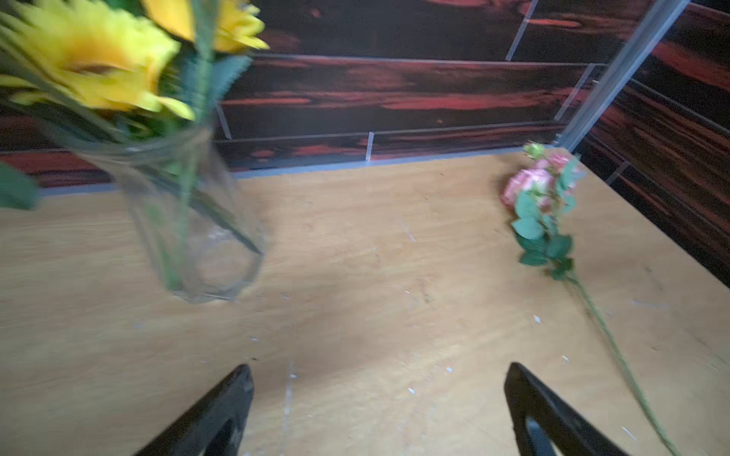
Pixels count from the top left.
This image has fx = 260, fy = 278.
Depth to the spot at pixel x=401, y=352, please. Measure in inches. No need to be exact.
around 11in

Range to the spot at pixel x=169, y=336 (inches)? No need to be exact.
around 10in

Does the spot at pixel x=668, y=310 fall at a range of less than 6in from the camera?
no

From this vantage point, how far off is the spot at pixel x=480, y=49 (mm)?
around 401mm

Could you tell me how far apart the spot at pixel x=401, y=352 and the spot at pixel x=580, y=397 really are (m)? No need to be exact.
around 0.19m

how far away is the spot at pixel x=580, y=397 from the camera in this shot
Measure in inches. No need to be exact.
around 11in

